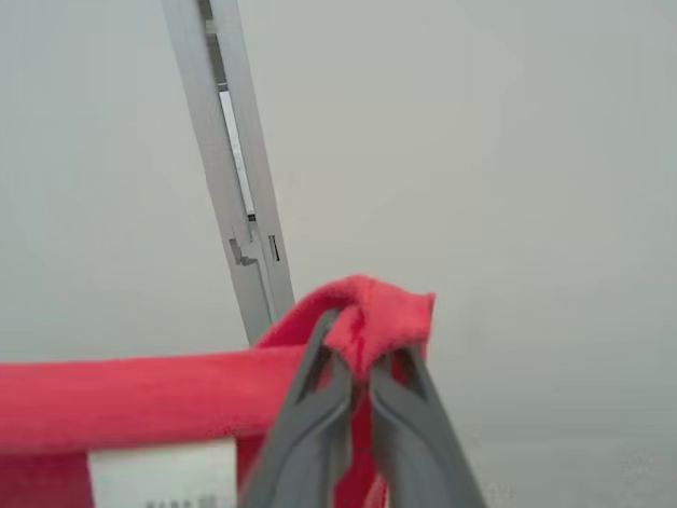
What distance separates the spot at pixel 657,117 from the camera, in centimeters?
59.1 cm
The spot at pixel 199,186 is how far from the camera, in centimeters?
67.9 cm
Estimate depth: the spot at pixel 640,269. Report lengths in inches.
25.2 in
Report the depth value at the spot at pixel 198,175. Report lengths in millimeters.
674 mm
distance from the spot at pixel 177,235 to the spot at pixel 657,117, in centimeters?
59.2 cm
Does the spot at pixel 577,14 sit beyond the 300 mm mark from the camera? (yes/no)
yes
